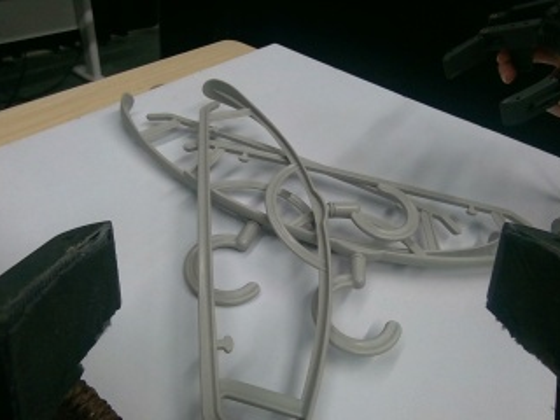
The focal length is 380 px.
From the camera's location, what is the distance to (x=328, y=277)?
0.942 feet

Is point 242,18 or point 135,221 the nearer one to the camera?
point 135,221

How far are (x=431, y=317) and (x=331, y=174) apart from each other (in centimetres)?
16.9

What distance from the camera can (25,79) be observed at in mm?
1810

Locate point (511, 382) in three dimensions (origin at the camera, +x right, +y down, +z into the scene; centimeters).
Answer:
(16.6, 12.4, 27.5)

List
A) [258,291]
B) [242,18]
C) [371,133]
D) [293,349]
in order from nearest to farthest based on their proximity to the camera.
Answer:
[293,349], [258,291], [371,133], [242,18]

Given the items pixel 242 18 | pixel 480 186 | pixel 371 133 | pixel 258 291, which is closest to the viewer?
pixel 258 291

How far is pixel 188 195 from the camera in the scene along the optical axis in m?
0.36

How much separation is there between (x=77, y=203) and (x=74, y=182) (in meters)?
0.03

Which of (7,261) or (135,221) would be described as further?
(135,221)

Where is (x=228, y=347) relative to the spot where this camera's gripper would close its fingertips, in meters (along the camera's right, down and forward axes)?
(-0.038, 0.077, 0.118)

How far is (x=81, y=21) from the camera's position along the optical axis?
168.8cm

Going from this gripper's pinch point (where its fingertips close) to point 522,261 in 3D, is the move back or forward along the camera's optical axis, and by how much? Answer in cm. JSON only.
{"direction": "back", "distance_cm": 3.5}

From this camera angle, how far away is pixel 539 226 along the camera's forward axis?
41.7 centimetres

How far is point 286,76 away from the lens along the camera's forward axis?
0.60m

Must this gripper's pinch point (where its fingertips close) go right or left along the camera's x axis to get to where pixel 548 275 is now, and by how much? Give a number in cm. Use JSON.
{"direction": "right", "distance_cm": 4.5}

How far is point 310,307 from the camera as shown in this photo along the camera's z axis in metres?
0.29

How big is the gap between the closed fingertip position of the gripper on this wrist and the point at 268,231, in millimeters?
229

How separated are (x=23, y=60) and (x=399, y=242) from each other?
230.0 centimetres

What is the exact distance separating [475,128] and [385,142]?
0.558 feet

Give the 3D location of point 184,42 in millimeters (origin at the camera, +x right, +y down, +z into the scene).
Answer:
(-404, -706, 1589)

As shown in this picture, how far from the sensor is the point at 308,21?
1.10 metres

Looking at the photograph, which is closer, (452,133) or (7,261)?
(7,261)

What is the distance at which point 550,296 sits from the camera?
73 millimetres

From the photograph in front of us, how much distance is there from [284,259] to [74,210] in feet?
0.61

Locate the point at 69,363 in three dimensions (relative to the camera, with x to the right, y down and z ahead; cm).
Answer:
(-3.9, 2.8, 6.8)

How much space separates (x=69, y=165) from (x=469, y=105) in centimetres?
91.9
